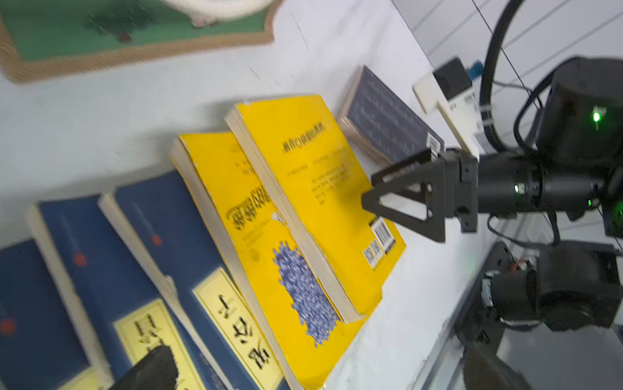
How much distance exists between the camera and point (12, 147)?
21.2 centimetres

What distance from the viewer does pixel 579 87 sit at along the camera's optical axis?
0.214 metres

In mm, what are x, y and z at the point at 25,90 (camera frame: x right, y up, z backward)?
(-216, 74, -226)

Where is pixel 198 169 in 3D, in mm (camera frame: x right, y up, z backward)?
(-85, 18, -224)

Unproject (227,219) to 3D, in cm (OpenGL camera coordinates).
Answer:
(-6.4, -1.7, -22.7)

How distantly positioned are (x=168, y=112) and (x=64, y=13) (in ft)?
0.307

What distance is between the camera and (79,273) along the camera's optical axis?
0.174 metres

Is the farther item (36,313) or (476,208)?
(476,208)

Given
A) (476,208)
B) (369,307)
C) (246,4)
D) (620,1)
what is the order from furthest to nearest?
1. (620,1)
2. (369,307)
3. (476,208)
4. (246,4)

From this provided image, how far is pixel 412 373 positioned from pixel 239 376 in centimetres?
22.0

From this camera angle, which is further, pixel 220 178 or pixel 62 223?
pixel 220 178

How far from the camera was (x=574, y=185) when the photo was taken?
0.253 metres

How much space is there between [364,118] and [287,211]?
19.6 cm

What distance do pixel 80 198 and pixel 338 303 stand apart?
20.6 centimetres

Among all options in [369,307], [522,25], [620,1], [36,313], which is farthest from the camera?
[522,25]

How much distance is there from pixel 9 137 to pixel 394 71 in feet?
1.597

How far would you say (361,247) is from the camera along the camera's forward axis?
0.300m

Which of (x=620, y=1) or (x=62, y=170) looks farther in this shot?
(x=620, y=1)

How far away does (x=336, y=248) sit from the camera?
10.94 inches

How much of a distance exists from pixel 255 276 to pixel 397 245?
18.4cm

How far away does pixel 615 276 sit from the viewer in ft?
1.021

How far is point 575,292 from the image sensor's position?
321 millimetres

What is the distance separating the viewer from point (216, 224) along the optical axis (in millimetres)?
226
